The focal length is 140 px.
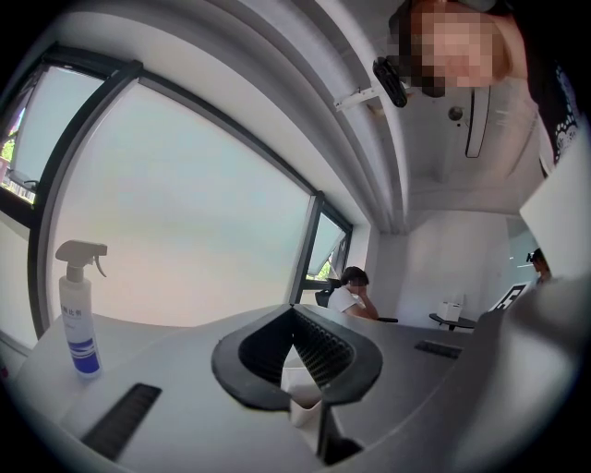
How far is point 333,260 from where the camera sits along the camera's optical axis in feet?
6.29

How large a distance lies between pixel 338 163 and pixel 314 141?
0.33m

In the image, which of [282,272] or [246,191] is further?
[282,272]

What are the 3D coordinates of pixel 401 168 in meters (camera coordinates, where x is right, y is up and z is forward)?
(0.890, 0.556, 0.905)

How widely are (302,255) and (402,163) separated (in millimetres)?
1121

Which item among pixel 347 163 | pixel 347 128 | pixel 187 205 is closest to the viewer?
pixel 187 205

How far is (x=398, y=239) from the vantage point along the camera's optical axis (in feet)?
7.08

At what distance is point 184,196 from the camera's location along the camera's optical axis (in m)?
0.59

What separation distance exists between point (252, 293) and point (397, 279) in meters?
2.34

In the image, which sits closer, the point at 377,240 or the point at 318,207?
the point at 318,207

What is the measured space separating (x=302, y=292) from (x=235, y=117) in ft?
4.57

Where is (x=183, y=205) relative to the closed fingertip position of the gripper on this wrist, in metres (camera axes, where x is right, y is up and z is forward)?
(-0.560, 0.208, 0.479)

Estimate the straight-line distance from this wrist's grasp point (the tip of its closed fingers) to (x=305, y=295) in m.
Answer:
1.33

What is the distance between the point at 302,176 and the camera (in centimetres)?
112.6

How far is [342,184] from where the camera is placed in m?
1.07

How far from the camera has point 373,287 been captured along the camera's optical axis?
221.0 centimetres

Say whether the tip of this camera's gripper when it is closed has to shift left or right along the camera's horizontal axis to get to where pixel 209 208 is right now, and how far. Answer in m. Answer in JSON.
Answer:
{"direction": "left", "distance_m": 0.465}

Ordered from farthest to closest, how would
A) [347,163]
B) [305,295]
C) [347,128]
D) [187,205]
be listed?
[305,295] → [347,163] → [347,128] → [187,205]

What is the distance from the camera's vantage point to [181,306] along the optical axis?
0.58 meters

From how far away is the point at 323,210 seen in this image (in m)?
1.42

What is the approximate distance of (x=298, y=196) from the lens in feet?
3.94

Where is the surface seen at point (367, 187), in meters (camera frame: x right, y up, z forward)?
(0.805, 0.516, 1.338)

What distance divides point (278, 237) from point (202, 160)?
0.72 meters

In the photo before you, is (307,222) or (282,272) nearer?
(282,272)

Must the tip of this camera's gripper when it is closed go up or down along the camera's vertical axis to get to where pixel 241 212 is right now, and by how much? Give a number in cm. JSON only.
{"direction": "up", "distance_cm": 19.8}

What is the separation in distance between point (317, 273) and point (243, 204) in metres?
1.45

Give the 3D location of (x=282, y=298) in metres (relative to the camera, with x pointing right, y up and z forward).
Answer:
(-0.089, -0.529, 1.111)
